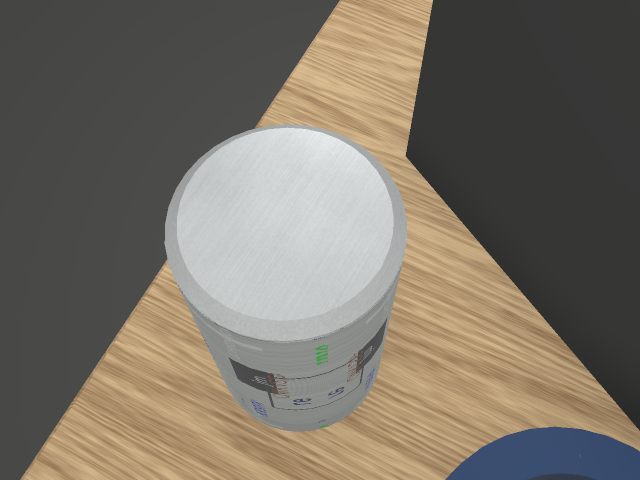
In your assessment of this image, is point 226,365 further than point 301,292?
Yes

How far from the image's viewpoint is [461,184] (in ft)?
1.019

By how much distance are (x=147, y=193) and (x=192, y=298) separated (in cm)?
106.5

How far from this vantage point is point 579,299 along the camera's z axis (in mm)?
275

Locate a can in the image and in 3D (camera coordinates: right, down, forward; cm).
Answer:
(290, 268), at (-0.8, 0.7, 18.7)

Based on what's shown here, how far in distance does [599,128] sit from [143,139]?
3.707 feet

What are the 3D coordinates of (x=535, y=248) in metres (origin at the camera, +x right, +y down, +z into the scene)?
(0.084, 0.003, 0.284)

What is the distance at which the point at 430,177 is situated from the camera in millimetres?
334

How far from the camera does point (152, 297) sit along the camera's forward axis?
315 mm

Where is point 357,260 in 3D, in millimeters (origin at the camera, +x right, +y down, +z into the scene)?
(10, 5, 188)

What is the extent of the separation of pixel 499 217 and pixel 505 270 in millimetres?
32

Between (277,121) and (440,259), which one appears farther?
(277,121)

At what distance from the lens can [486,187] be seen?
29.3 centimetres

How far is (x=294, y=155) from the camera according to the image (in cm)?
20.3

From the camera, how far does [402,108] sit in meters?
0.358

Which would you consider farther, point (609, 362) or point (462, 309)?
point (462, 309)

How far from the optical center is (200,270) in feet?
0.615

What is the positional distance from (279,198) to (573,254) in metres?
0.123
